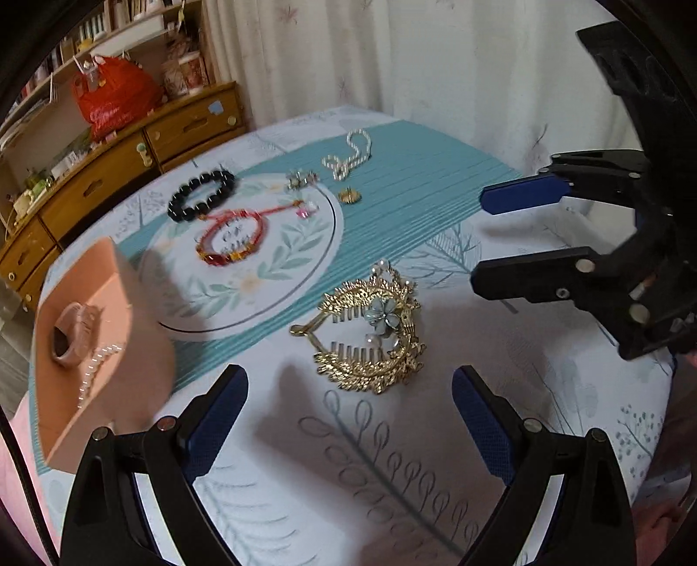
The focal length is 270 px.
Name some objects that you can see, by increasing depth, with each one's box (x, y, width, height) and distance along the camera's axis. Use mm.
1. gold hair clip: [290, 259, 136, 135], 159 mm
2. red braided bracelet: [196, 200, 108, 66], 198 mm
3. gold shell brooch: [338, 187, 24, 18], 231 mm
4. black bead bracelet: [167, 169, 68, 53], 234 mm
5. white pearl bracelet: [322, 129, 50, 53], 263 mm
6. wooden drawer cabinet: [145, 88, 98, 76], 630 mm

